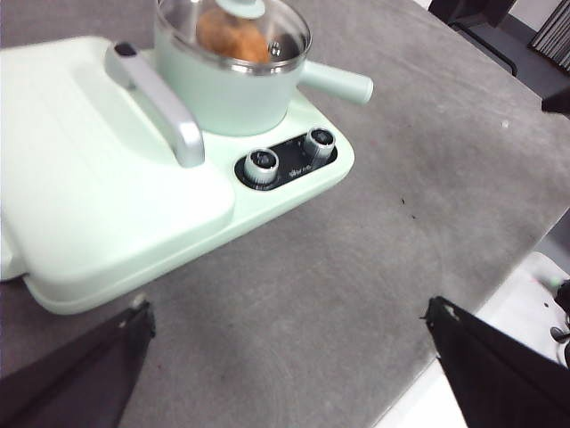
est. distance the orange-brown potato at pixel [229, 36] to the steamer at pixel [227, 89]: 5.5 cm
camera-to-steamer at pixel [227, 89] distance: 37.9 cm
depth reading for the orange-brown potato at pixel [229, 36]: 38.9 cm
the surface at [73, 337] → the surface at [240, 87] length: 26.0 cm
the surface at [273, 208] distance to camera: 39.4 cm
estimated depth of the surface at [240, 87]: 38.0 cm
